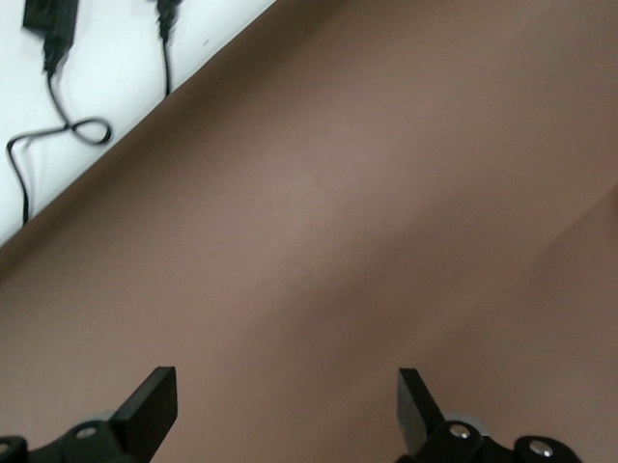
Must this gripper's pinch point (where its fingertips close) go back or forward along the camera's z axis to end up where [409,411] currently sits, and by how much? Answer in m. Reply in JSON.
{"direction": "back", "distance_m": 0.035}

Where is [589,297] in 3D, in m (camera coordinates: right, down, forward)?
(0.338, 0.075, 0.451)

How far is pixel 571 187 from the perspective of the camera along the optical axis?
44.7cm

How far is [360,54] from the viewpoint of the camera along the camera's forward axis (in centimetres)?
44.2

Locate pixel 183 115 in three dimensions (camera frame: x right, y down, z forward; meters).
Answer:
(-0.155, -0.146, 0.450)

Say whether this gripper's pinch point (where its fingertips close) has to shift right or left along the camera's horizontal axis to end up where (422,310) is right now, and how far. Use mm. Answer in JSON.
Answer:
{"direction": "right", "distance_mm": 146}

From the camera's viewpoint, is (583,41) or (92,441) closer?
(92,441)

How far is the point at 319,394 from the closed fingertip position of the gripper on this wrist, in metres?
0.34

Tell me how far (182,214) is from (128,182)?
0.08 meters

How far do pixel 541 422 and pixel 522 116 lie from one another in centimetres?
37.9

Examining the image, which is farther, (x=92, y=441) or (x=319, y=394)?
(x=319, y=394)

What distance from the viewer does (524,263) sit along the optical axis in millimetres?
453

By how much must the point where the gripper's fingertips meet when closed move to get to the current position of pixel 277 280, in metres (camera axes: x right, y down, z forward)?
(-0.032, -0.007, 0.299)

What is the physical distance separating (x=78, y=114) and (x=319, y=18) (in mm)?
310

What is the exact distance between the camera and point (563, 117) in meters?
0.44

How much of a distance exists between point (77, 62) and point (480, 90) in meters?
0.48

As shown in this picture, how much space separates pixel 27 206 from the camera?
0.46 m

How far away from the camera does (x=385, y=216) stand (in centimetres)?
45.4

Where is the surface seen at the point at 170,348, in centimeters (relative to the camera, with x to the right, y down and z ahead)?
(-18.0, 14.4, 47.4)

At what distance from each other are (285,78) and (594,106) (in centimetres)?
36.9

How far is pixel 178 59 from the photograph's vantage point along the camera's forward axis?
17.46 inches

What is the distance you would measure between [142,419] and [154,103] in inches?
16.39

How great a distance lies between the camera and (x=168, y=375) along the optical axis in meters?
0.14

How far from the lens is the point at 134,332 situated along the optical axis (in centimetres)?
47.3
